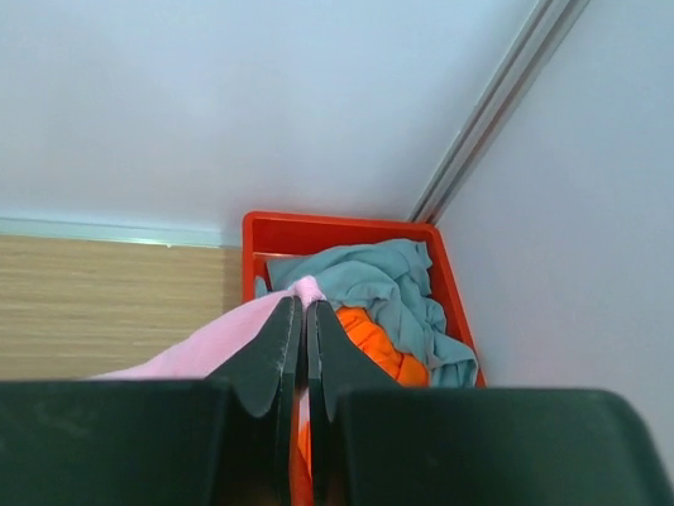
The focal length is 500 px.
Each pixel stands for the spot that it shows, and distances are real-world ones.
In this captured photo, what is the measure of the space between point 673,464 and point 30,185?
0.733 m

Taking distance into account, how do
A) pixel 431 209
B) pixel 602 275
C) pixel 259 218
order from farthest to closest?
1. pixel 431 209
2. pixel 259 218
3. pixel 602 275

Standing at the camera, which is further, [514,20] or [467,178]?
[467,178]

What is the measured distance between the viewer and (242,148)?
0.613 metres

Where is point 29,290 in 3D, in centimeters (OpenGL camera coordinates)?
(-38.7, -4.7, -60.1)

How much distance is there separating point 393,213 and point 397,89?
225 mm

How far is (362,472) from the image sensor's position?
0.032 metres

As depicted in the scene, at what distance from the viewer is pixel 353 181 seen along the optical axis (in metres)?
0.691

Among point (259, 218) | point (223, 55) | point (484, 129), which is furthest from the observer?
point (259, 218)

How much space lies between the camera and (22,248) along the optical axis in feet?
2.069

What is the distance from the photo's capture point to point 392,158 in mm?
664

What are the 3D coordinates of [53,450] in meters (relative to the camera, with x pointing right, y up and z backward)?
(-0.018, -0.013, -0.030)

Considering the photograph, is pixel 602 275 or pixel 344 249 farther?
pixel 344 249

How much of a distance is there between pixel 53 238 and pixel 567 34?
0.670 metres

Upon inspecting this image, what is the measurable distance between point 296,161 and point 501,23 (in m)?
0.283

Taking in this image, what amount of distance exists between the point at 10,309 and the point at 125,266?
144 mm

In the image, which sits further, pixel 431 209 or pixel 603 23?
pixel 431 209

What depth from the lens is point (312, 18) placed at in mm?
490

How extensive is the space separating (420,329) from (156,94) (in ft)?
1.424

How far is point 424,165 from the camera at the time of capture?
2.244 feet

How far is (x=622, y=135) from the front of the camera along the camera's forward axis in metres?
0.447

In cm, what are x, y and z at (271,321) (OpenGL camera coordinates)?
(-1.6, -1.6, -11.8)

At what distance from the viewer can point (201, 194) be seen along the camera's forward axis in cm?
66.8
